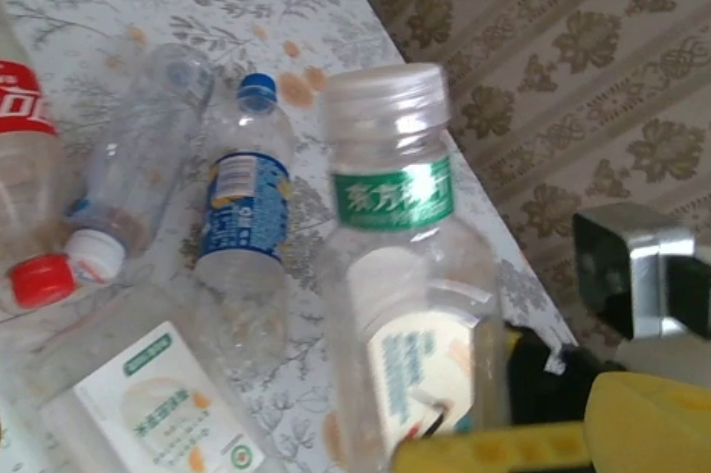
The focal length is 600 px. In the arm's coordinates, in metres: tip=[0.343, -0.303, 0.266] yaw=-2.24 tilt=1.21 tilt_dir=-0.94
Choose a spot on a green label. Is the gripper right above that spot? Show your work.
Green label: at (412, 199)
Going straight down, the gripper lands: below the image
Error right in the image: about 0.061 m
Error up in the image: about 0.079 m
Image right, in the arm's axes = (cos(yaw), sin(yaw)) = (cos(-2.24), sin(-2.24)) = (-0.620, -0.784)
Image up, in the arm's axes = (-sin(yaw), cos(yaw)) = (0.784, -0.620)
Move = error right * image right + error up * image up = 0.061 * (-0.620, -0.784) + 0.079 * (0.784, -0.620) = (0.024, -0.097) m
Goal = tip + move = (0.343, -0.303) + (0.024, -0.097) = (0.367, -0.400) m
Distance to move = sqrt(0.024^2 + (-0.097)^2) = 0.100 m
Lined up (within 0.02 m)? 0.100 >= 0.02, so no
